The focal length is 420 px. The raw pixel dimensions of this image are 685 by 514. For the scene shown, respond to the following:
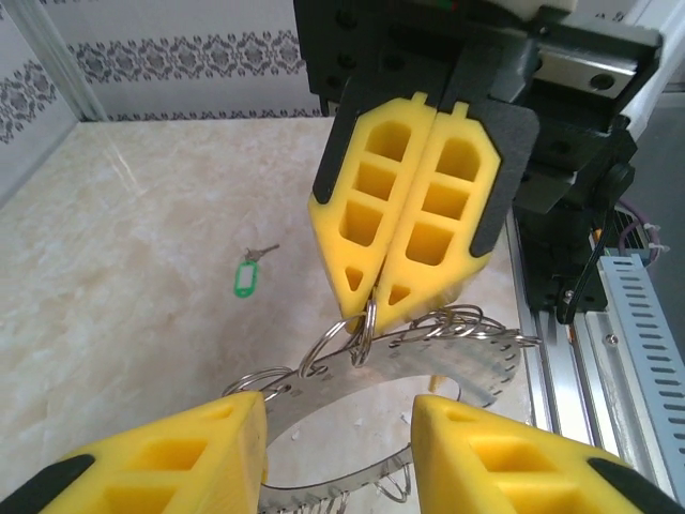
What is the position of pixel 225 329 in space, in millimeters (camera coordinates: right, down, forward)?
(-114, 71, 437)

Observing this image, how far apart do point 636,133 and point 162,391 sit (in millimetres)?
473

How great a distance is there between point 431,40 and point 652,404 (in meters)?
0.369

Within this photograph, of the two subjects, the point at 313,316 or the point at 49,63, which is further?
the point at 49,63

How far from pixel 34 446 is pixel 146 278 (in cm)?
19.4

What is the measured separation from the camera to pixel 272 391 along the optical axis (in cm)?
11.2

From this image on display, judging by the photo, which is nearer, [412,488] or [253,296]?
[412,488]

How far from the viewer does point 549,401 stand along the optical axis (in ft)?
1.161

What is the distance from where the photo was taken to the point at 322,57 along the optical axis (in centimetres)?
13.7

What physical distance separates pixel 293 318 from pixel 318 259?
8.0cm

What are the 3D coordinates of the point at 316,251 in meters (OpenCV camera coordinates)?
(-0.022, -0.011, 0.492)

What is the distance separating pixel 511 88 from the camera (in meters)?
0.107

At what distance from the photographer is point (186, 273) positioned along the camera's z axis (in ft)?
1.613

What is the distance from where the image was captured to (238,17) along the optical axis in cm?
64.1

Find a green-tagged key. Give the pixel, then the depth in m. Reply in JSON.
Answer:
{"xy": [247, 280], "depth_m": 0.475}

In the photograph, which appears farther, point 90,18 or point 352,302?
point 90,18

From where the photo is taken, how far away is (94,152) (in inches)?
26.99

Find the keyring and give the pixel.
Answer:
(461, 315)

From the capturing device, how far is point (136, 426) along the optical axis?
1.249 ft
